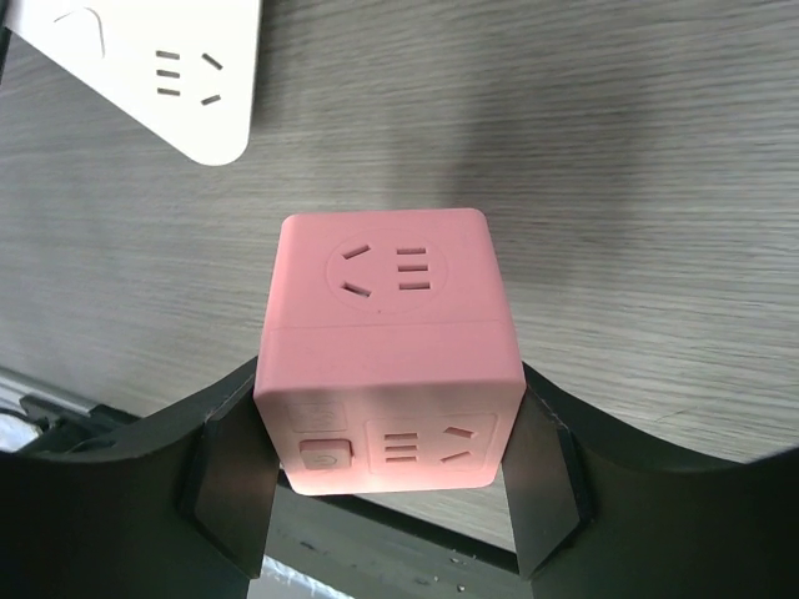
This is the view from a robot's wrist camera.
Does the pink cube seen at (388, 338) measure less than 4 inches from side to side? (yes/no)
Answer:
Yes
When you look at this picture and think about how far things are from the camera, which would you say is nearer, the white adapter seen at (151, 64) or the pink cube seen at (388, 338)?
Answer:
The pink cube
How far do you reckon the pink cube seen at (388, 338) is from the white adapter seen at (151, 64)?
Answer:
13.4 centimetres
